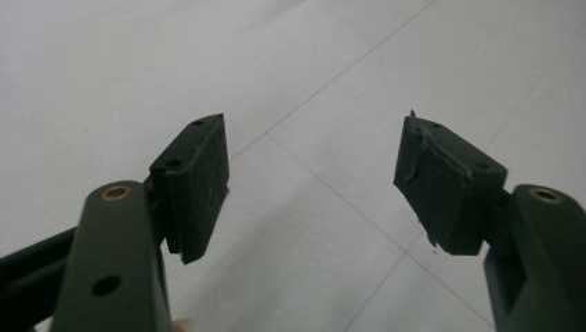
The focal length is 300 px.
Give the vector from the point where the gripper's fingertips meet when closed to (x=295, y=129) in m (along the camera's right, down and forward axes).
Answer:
(-0.004, -0.016, 0.059)

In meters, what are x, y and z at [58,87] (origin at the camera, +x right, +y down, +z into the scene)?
(-0.141, -0.047, 0.179)

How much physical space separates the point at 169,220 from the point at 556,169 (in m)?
0.189

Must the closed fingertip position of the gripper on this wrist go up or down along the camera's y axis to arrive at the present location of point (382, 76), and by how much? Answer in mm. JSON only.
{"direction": "up", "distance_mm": 51}

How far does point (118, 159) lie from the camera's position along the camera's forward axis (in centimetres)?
15.5

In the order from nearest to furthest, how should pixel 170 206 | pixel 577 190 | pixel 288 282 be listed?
pixel 170 206, pixel 288 282, pixel 577 190

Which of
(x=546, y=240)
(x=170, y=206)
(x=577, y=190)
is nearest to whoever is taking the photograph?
(x=546, y=240)

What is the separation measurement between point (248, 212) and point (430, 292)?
0.087m

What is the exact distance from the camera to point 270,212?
0.142 metres

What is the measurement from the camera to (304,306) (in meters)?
0.122

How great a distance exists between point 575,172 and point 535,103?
4.7 centimetres

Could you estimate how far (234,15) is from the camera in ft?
0.705

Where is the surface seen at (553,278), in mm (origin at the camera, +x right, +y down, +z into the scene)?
(46, 20, 52)

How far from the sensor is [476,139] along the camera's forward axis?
165 mm

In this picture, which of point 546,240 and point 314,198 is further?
point 314,198

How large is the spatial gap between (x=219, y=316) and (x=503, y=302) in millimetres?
98

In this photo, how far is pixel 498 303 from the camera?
0.069 metres

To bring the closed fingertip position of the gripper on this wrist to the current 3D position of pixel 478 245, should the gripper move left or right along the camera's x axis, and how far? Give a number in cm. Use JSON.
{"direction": "right", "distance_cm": 4.6}

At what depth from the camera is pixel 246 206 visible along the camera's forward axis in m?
0.144

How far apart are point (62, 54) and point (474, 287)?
0.267 metres

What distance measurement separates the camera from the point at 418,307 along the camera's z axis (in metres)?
0.123

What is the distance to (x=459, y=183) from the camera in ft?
0.252

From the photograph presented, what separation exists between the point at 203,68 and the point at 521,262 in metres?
0.183

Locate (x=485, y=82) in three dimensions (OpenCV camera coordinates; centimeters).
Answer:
(12.1, -5.3, 18.7)

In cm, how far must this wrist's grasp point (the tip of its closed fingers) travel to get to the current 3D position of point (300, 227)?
4.5

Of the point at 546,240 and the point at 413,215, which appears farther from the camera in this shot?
the point at 413,215

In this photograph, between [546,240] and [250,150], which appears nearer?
[546,240]
